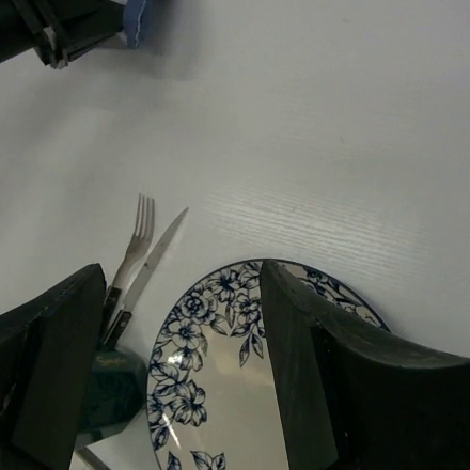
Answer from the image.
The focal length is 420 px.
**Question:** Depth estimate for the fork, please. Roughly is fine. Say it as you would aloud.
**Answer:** Forty-three centimetres

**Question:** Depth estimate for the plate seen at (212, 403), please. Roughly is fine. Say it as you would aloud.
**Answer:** Thirty-four centimetres

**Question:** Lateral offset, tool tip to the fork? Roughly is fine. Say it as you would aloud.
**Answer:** Left by five centimetres

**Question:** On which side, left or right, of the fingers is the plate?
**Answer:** Right

